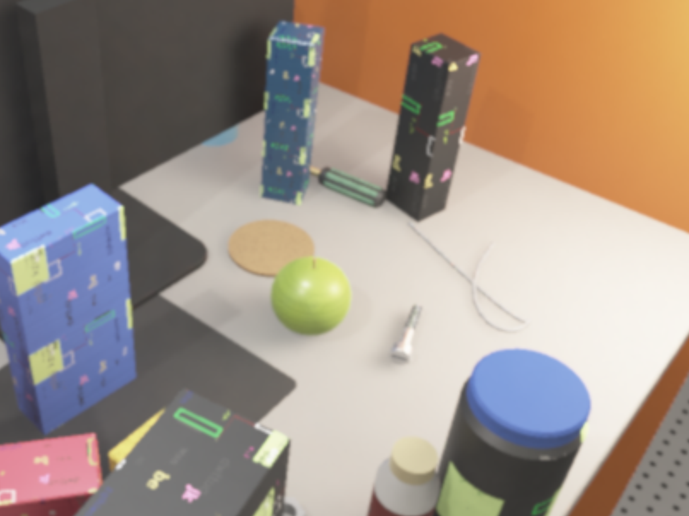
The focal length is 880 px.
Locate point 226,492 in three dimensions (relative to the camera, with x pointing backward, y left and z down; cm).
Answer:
(-39.7, 5.4, 10.8)

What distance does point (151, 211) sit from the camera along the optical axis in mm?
887

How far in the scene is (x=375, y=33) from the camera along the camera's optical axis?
41.70 inches

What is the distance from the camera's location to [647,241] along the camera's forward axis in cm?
94.8

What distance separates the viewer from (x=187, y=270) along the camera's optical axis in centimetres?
82.5

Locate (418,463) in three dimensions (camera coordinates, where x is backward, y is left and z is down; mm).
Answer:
(-578, -47, 134)

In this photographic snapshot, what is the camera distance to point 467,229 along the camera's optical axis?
3.064ft

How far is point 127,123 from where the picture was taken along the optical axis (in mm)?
781

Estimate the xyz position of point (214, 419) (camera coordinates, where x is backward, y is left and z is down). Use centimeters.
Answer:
(-42.9, 6.4, 8.0)

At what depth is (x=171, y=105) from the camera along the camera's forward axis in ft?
2.683

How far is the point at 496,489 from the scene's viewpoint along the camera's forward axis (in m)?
0.571

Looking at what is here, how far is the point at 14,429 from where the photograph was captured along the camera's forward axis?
2.194ft

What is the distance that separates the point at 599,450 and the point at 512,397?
0.209m
